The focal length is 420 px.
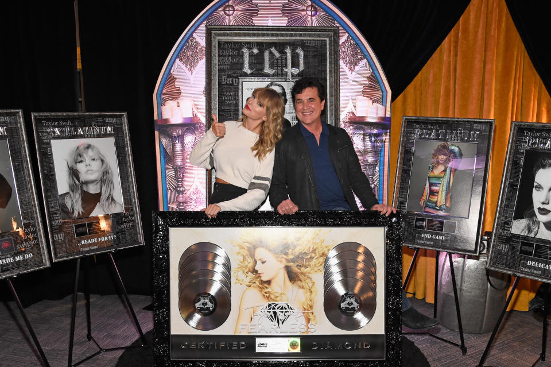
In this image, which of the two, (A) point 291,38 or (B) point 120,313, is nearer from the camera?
(A) point 291,38

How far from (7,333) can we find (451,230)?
296cm

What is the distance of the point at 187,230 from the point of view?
6.39 ft

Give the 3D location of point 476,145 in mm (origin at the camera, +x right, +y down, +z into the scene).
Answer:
(1156, -218, 2436)

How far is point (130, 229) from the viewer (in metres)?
2.49

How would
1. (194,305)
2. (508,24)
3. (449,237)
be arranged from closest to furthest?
(194,305) < (449,237) < (508,24)

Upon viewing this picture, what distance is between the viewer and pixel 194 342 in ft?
6.31

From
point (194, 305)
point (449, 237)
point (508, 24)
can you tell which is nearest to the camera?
point (194, 305)

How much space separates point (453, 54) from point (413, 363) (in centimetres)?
226

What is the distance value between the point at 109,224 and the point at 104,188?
205 millimetres

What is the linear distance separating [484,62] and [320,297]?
233cm

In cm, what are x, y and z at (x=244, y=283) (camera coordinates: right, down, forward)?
(-14, 46, 194)

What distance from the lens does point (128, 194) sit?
2.48 m

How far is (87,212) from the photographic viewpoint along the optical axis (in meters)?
2.34

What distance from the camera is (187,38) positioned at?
2707mm

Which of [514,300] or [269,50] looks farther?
[514,300]

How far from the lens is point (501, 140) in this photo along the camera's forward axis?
3176 millimetres

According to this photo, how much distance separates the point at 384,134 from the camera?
2715mm

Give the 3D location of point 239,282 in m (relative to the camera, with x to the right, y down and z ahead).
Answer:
(-0.17, 0.45, 1.94)

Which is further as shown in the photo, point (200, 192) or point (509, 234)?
point (200, 192)

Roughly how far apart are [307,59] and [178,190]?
3.88 feet

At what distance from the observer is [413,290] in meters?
3.58

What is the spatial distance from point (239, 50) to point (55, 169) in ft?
4.24
